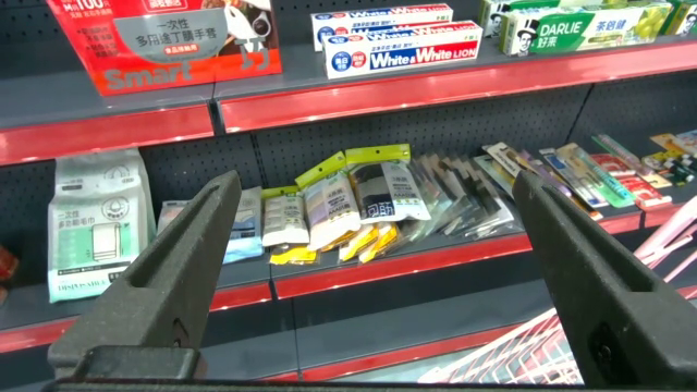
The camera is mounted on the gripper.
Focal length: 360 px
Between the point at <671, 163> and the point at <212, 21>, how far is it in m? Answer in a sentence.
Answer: Measured in 3D, the distance from the point at <212, 21> to the point at <671, 163> is 1.205 meters.
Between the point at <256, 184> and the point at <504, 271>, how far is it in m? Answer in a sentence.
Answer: Measured in 3D, the distance from the point at <504, 271> to the point at <256, 184> is 0.820 meters.
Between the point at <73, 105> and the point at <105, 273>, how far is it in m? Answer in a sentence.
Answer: Measured in 3D, the distance from the point at <105, 273> to the point at <73, 105> is 0.414 meters.
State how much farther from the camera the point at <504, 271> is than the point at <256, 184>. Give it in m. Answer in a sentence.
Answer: The front-to-back separation from the point at <256, 184> back to the point at <504, 271> is 0.227 meters.
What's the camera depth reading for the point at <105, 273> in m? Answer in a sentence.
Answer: Looking through the camera, the point at <105, 273> is about 0.732 meters away.
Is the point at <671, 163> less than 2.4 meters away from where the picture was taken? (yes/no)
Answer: Yes
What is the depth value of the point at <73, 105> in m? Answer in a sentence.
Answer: The distance between the camera and the point at <73, 105> comes out to 0.453 meters.
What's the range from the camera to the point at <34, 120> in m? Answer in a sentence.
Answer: From the viewpoint of this photo, the point at <34, 120> is 0.430 meters away.
